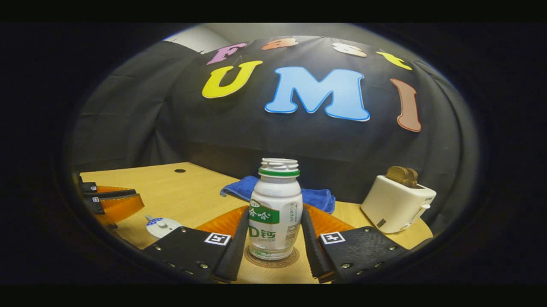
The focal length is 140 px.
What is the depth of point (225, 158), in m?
0.602
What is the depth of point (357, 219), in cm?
31.8
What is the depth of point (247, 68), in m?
0.486
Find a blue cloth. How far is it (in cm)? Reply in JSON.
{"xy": [310, 194], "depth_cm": 43.7}
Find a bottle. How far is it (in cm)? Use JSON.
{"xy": [276, 207], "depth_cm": 11.6}
